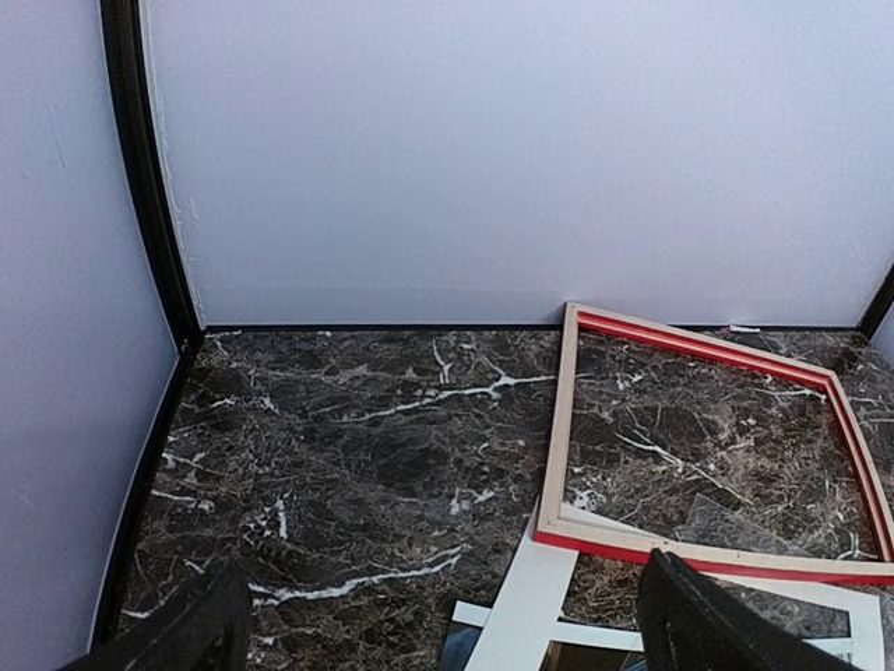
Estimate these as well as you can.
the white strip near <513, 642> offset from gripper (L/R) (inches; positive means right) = 2.1
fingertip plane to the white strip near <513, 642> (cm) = 12.1
